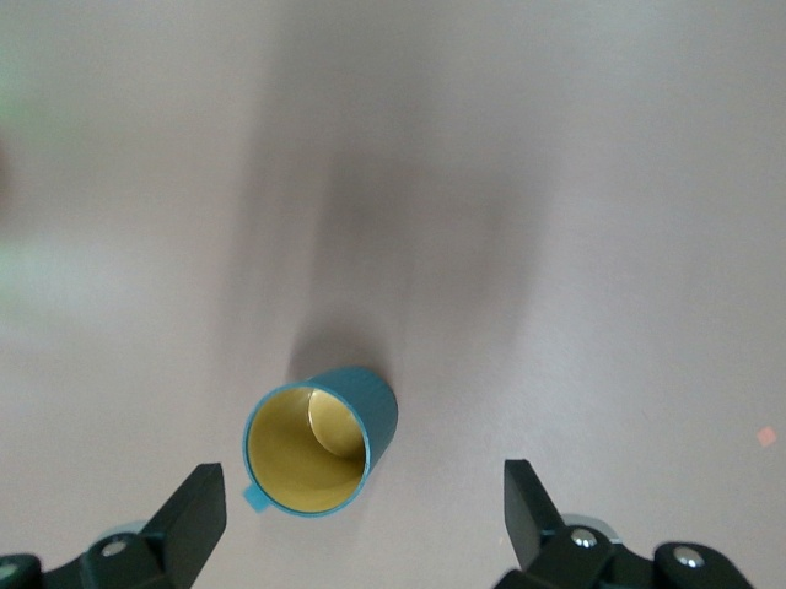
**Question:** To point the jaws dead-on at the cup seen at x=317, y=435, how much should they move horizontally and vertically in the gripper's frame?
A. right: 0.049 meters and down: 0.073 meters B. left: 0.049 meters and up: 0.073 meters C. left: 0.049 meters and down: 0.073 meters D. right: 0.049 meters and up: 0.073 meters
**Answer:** C. left: 0.049 meters and down: 0.073 meters

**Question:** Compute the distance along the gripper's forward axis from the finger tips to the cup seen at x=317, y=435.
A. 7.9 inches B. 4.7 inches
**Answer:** A. 7.9 inches

